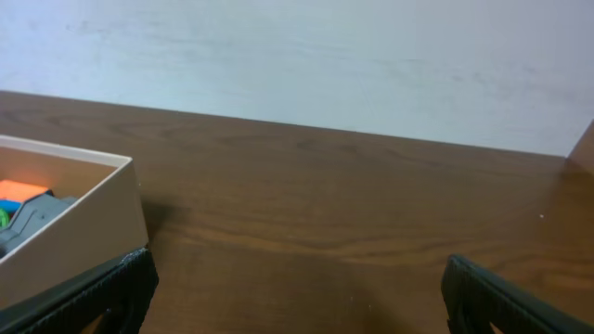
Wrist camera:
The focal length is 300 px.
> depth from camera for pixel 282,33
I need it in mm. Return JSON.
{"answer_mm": 520}
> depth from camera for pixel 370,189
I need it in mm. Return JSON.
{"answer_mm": 437}
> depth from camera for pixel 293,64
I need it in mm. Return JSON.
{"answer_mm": 545}
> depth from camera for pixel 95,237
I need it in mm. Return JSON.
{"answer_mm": 228}
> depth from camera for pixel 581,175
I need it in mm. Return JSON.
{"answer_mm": 541}
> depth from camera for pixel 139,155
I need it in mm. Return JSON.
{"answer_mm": 452}
